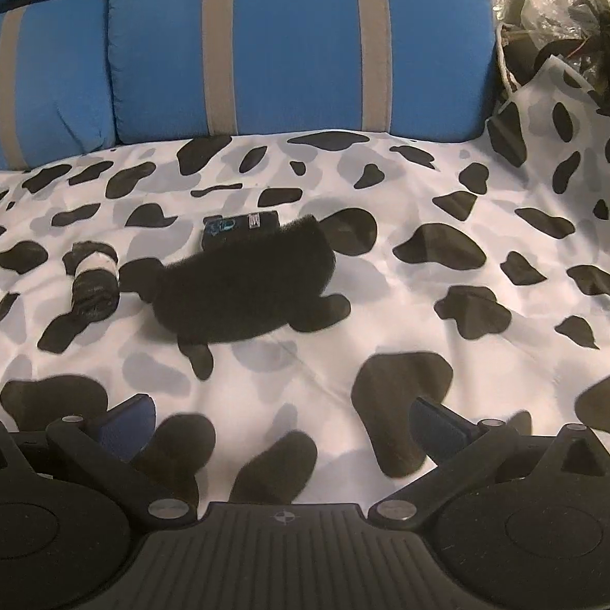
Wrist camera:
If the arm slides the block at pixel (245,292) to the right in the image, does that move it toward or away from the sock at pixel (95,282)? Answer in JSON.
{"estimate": "away from"}
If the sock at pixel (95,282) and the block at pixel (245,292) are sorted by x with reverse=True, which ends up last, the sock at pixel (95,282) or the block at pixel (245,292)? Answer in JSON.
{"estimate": "the sock"}
